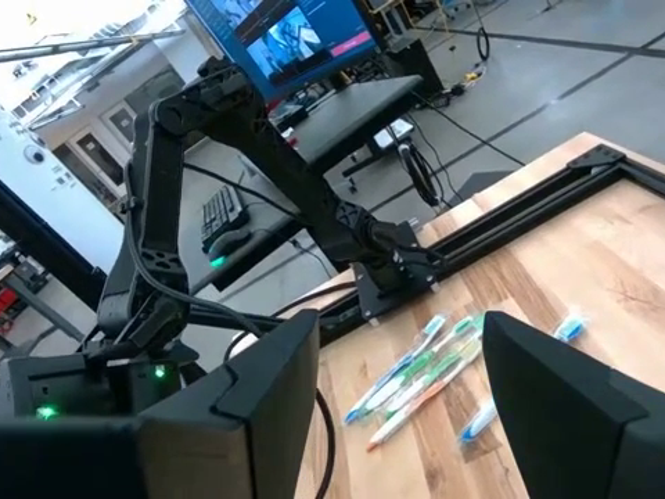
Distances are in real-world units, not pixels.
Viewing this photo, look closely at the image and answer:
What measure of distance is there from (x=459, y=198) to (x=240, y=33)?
3.900 feet

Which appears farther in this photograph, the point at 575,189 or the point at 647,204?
the point at 575,189

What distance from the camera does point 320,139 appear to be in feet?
3.83

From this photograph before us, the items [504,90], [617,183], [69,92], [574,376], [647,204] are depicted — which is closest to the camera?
[574,376]

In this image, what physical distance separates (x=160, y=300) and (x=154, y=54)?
5507 millimetres

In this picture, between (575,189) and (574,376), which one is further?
(575,189)

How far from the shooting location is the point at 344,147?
1.11 m

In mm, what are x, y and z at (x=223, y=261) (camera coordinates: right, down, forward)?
(-257, 28, 1087)

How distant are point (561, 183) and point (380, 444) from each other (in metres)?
0.46

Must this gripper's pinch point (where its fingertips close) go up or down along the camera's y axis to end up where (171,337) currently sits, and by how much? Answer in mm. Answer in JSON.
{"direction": "down", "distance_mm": 59}

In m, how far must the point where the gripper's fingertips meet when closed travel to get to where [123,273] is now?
0.35

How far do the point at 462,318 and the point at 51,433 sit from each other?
0.59 m

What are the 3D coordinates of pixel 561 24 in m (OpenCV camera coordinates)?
(2.081, -2.045, 3.939)

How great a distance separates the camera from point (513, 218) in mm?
667

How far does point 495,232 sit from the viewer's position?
662mm

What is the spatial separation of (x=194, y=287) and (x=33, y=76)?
4.88 meters

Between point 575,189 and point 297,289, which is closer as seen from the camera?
point 575,189

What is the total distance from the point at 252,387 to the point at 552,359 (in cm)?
5.0

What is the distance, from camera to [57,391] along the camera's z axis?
33.7 centimetres

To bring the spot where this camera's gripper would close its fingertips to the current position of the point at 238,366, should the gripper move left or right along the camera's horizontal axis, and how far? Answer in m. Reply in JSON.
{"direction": "left", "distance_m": 0.033}

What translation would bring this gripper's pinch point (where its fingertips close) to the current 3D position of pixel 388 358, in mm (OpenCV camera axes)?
(60, 130, 503)

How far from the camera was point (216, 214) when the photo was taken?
1.37 metres

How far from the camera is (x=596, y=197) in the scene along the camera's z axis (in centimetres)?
61.4

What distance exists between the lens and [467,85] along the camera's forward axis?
4071 millimetres

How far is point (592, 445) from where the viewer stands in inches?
2.42

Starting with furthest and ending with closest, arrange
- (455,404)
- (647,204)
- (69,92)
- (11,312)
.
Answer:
(69,92)
(11,312)
(647,204)
(455,404)

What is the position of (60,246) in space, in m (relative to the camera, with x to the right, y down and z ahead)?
(-0.365, -0.005, 0.622)
